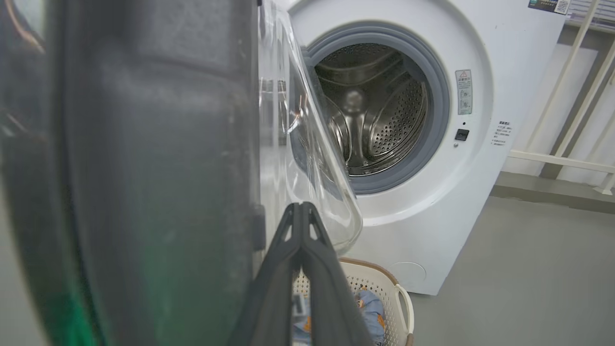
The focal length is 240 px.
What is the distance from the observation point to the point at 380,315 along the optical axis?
490 millimetres

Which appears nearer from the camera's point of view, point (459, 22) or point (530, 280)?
point (459, 22)

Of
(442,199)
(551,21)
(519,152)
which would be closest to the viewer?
(551,21)

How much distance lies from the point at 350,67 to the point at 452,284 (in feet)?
2.254

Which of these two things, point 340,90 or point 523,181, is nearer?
point 340,90

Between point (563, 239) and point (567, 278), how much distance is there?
0.290m

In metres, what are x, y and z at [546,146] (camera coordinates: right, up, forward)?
(1.291, 0.127, 1.221)

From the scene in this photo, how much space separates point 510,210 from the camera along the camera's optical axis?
110.1cm

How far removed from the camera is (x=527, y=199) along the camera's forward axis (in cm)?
121.2

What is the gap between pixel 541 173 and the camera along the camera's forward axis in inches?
54.02

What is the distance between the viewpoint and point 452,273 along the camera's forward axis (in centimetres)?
71.3

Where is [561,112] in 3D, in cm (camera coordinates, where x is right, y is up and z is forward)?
(129.9, 29.6, 113.9)

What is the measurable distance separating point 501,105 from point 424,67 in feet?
0.497

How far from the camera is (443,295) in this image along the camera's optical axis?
0.643 meters

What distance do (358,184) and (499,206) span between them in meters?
1.031

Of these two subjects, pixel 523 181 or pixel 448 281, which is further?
pixel 523 181

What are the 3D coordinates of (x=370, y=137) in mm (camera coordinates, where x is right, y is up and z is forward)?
(215, 106, 787)

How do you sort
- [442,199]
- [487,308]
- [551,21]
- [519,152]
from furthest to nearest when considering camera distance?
1. [519,152]
2. [487,308]
3. [442,199]
4. [551,21]

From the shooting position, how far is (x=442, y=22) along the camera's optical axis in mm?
372

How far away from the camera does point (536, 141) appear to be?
121.0cm

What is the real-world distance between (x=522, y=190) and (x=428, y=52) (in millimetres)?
1269

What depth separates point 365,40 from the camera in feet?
1.306

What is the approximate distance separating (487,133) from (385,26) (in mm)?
266
